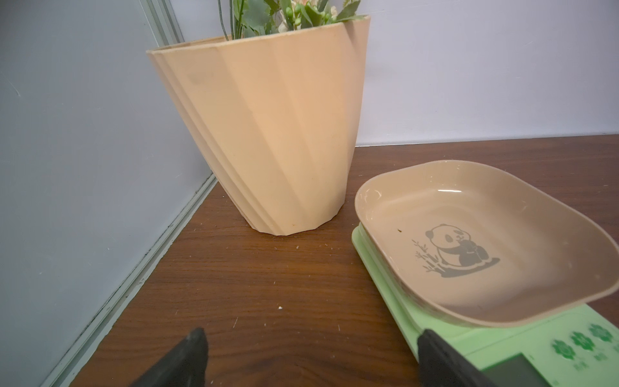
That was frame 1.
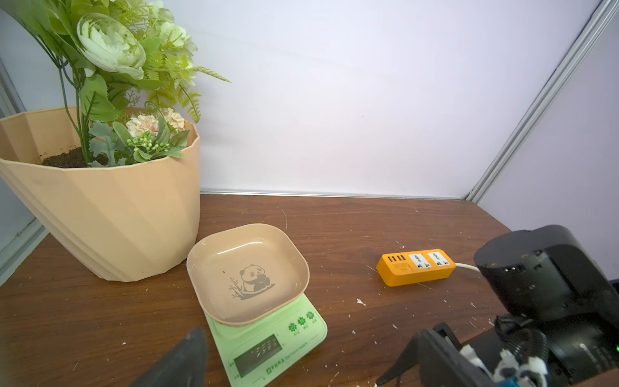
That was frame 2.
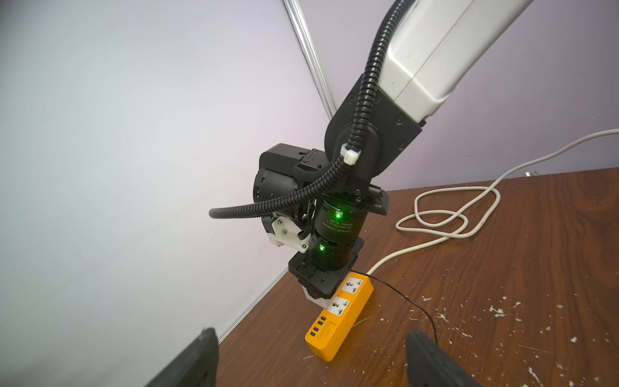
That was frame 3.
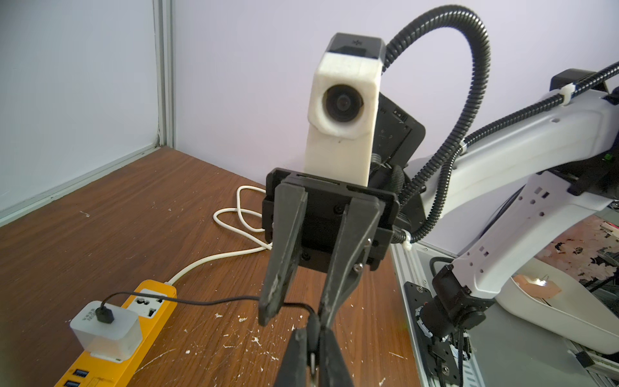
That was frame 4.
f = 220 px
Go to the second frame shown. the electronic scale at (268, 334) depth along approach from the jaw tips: 11.5 cm
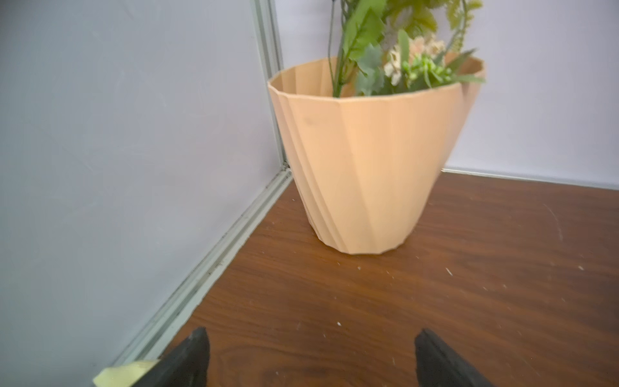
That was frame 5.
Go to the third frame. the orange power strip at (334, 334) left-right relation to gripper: right
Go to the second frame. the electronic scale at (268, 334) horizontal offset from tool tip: left 5.2 cm
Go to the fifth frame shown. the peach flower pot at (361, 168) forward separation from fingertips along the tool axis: 10.8 cm
